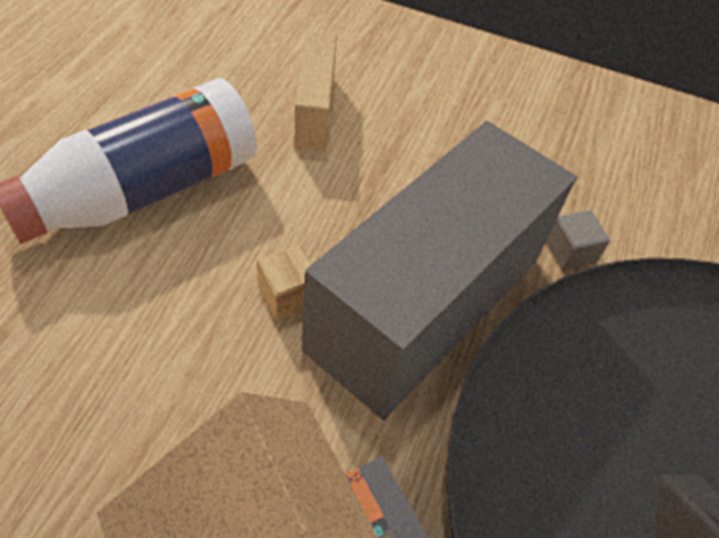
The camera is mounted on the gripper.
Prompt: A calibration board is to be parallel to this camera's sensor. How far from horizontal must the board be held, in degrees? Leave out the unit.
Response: 36

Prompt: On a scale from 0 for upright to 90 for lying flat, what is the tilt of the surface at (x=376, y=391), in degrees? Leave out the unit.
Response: 0

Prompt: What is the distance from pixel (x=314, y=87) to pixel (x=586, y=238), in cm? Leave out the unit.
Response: 16.2

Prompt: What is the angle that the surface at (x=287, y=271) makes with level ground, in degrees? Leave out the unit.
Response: 0

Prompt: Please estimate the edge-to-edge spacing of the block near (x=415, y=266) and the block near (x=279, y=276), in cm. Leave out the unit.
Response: 1.1

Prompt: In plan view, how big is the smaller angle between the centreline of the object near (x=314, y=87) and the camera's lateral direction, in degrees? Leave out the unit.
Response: 87

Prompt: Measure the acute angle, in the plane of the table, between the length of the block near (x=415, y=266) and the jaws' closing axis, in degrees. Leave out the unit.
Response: 47

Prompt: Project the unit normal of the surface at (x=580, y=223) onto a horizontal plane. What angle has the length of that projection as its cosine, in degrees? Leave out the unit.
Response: 90

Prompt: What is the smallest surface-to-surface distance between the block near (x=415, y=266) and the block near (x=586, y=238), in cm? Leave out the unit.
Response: 0.9

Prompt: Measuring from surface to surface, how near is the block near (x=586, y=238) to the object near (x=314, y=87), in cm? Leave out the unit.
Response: 12.9

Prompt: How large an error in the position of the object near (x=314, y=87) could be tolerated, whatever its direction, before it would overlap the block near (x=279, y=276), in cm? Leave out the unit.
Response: 8.3

